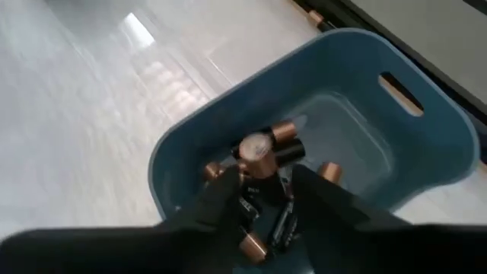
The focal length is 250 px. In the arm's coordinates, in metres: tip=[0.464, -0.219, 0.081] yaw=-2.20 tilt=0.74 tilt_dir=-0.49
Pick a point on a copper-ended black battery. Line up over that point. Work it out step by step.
Copper-ended black battery: pixel (259, 153)
Where the gripper would land: (268, 196)
Offset right in the picture ≈ -0.005 m
Offset up in the picture ≈ 0.024 m
Picture right, in the arm's axes = (cos(yaw), sin(yaw)) = (cos(-2.20), sin(-2.20)) = (-0.589, -0.808)
Picture up, in the arm's axes = (-sin(yaw), cos(yaw)) = (0.808, -0.589)
Move = offset right * picture right + offset up * picture up = -0.005 * (-0.589, -0.808) + 0.024 * (0.808, -0.589) = (0.022, -0.010) m
Target = tip + move = (0.464, -0.219) + (0.022, -0.010) = (0.486, -0.229) m
Distance to move = sqrt(0.022^2 + (-0.010)^2) = 0.024 m
Already lined up (within 0.02 m)? 0.024 >= 0.02, so no
